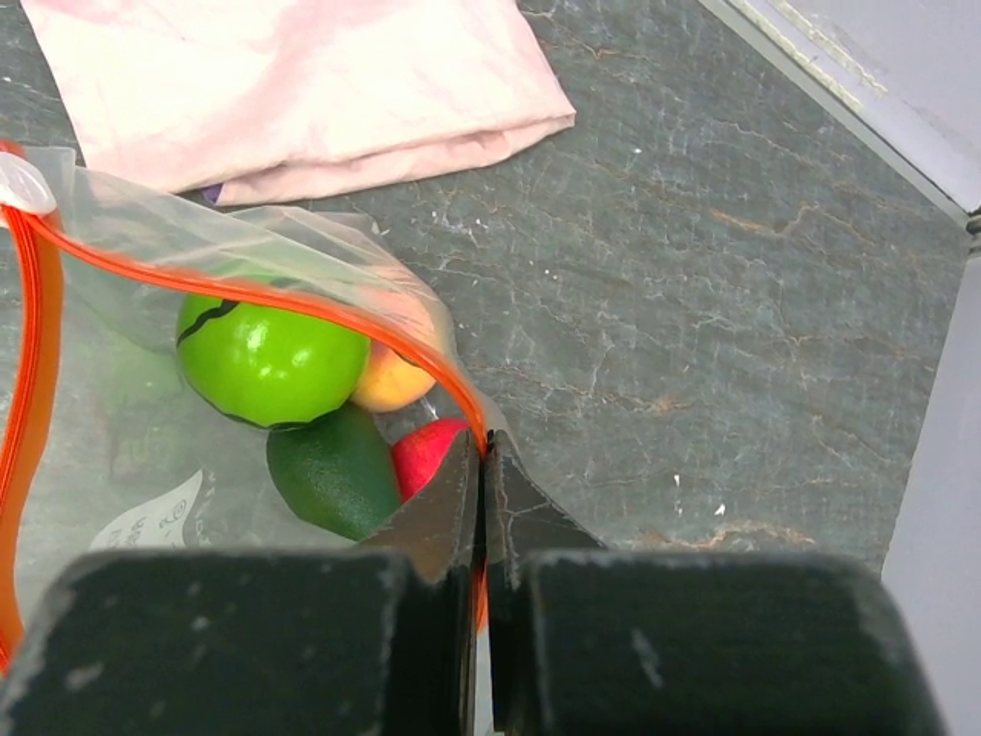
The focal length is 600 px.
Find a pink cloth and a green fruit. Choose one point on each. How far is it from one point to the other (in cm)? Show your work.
Pink cloth: pixel (281, 100), depth ≈ 35.2 cm
Green fruit: pixel (270, 367), depth ≈ 25.0 cm
Offset in the image plane ≈ 16.2 cm
Depth offset = 35.2 - 25.0 = 10.2 cm
Distance = √(offset in the image plane² + depth offset²) = √(16.2² + 10.2²) = 19.1 cm
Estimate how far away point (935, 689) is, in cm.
46.7
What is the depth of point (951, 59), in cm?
51.5
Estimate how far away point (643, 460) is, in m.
0.444
